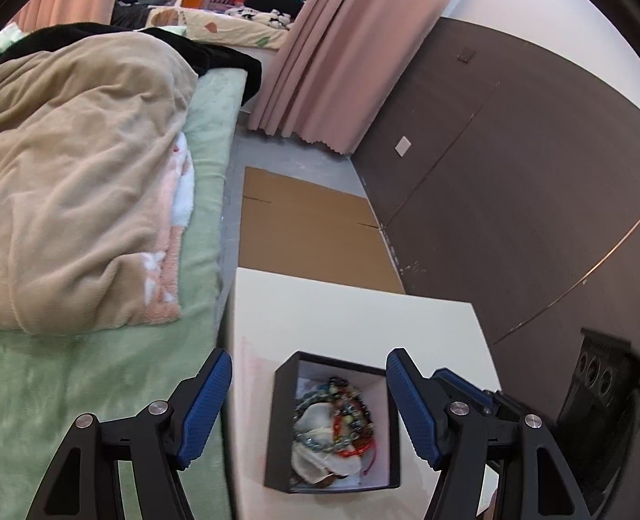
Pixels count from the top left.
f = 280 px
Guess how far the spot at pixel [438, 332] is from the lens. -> around 39.7cm
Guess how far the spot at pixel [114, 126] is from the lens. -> around 26.3cm
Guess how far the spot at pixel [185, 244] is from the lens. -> around 30.6cm
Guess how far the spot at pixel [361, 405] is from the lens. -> around 24.1cm
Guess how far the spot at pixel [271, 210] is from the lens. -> around 110.7cm
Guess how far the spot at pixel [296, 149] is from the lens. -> around 154.5cm
